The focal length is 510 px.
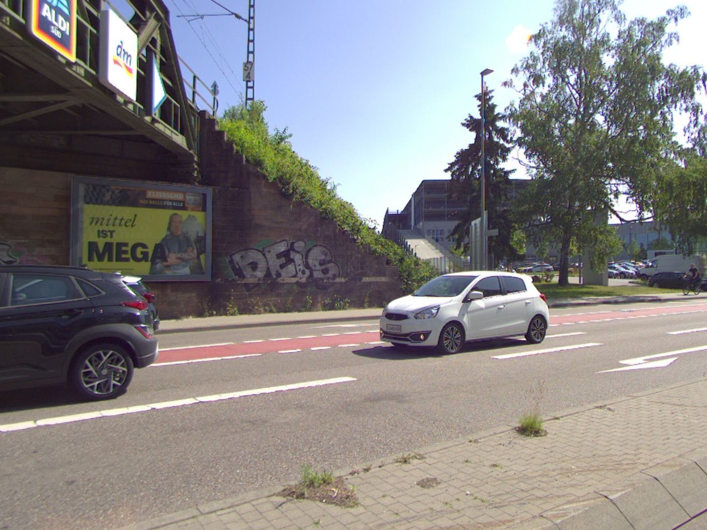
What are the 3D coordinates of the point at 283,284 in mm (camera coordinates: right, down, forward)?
(-2446, 640, 17772)

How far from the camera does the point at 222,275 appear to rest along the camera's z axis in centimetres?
1663

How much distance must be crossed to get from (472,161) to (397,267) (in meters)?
21.6

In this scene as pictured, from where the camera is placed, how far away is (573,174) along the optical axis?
113 feet

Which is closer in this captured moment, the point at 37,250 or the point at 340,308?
the point at 37,250

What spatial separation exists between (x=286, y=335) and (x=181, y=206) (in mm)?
6347

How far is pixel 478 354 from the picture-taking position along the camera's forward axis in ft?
28.6

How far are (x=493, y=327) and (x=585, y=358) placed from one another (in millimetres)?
2157

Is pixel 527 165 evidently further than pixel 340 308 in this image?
Yes

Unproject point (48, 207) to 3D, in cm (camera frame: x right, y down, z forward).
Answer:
(-832, -152, 1388)

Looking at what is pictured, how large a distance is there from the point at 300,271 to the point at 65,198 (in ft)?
25.0

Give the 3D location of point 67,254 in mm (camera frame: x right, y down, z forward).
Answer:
(-7755, -259, 13860)

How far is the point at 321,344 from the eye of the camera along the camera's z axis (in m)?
10.4

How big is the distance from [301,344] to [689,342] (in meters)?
7.39

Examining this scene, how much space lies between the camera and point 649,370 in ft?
22.9

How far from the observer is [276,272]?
17773 millimetres

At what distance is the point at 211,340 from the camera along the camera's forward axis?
11.1 m

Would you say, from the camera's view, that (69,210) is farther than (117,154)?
No

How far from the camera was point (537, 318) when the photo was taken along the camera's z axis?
36.1 feet

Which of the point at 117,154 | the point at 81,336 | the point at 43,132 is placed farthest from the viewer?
the point at 117,154

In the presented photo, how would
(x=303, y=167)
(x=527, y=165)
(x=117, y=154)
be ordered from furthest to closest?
1. (x=527, y=165)
2. (x=303, y=167)
3. (x=117, y=154)

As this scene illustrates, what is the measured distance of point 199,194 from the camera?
52.3ft

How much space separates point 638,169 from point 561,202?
20.4 feet
